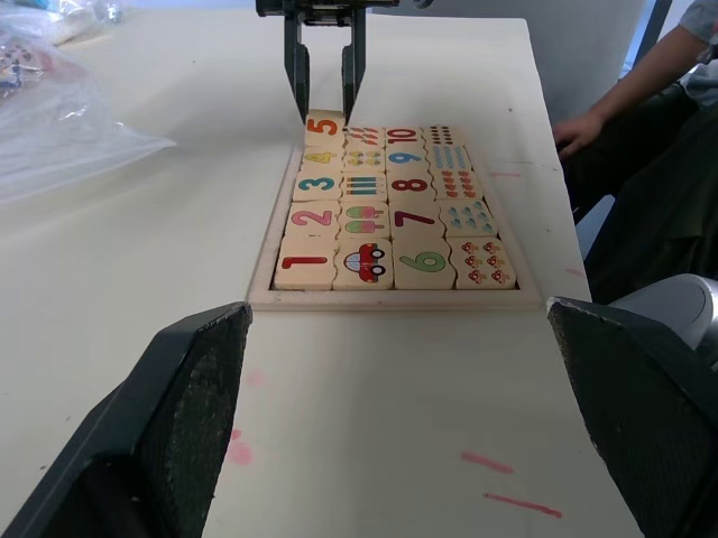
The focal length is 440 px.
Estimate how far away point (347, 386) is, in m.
0.166
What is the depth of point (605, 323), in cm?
8.1
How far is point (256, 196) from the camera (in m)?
0.270
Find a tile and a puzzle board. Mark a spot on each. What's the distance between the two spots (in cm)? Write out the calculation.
Tile: pixel (365, 263), depth ≈ 21.3 cm
Puzzle board: pixel (389, 221), depth ≈ 24.1 cm
Difference across the image ≈ 2.7 cm
Depth difference = 24.1 − 21.3 = 2.8 cm
Total distance = √(difference across the image² + depth difference²) = √(2.7² + 2.8²) = 3.9 cm
